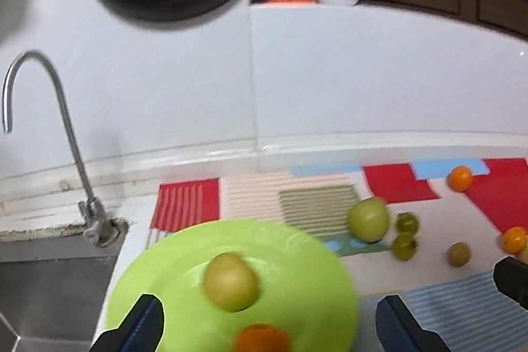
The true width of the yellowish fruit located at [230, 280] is 0.047m.
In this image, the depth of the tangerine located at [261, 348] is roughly 0.207m.
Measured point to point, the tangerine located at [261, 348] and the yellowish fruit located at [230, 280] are 0.064m apart.
